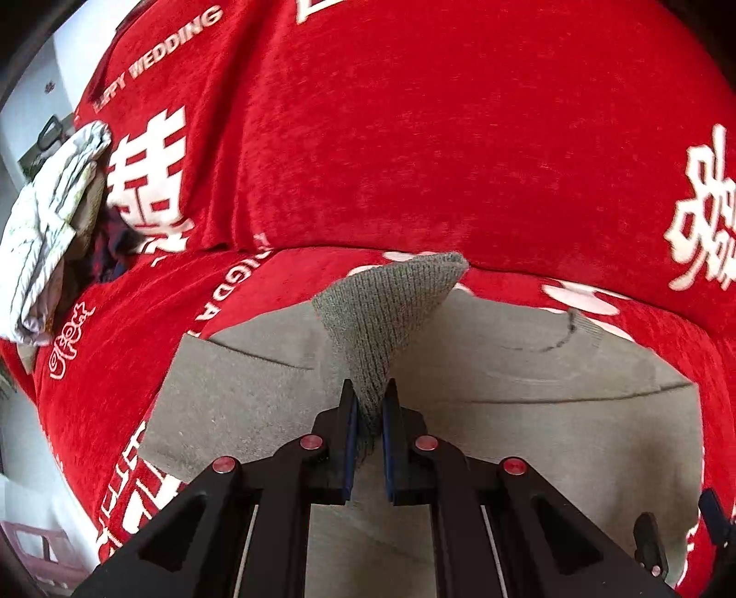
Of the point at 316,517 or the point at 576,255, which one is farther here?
the point at 576,255

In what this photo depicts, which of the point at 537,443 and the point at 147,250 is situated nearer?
the point at 537,443

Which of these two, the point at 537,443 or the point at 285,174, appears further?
the point at 285,174

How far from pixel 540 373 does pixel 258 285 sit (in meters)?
0.332

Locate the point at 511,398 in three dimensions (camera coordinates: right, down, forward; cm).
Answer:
(10.7, 6.3, 18.9)

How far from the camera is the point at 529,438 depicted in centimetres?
16.5

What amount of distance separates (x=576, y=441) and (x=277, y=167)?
0.385 metres

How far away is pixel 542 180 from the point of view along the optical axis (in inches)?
7.39

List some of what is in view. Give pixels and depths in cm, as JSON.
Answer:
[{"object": "red cover", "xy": [414, 137], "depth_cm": 20.7}, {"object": "grey knit garment", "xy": [373, 322], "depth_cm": 11.0}]

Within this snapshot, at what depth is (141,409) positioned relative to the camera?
0.246 m

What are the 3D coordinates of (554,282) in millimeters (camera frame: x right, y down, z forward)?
(210, -36, 274)

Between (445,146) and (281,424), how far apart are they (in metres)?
0.259

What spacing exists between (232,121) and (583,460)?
0.503 meters

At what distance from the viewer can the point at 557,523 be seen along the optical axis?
44mm

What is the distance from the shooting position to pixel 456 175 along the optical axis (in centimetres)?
21.6

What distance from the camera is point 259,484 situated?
0.211 feet

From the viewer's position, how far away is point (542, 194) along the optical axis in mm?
196

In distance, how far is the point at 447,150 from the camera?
0.204m
